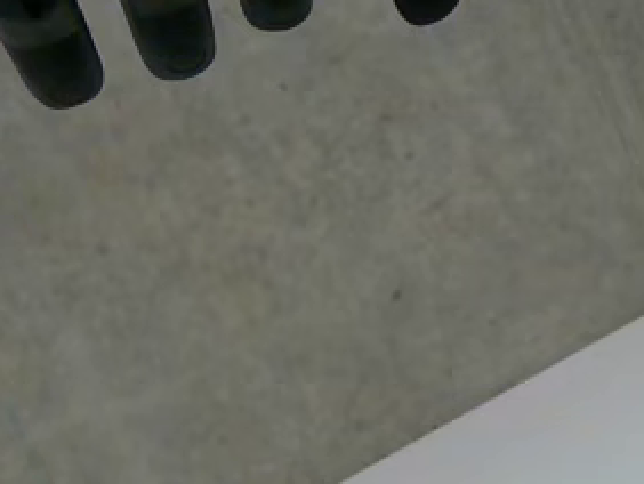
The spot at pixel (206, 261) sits 62.9 cm from the camera.
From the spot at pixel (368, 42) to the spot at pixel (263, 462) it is 29.9 cm.
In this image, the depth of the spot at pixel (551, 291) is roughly 63.8 cm.
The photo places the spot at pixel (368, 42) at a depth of 63.0 cm.
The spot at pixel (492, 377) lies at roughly 63.8 cm from the camera.
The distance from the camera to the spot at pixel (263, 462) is 63.3 cm.
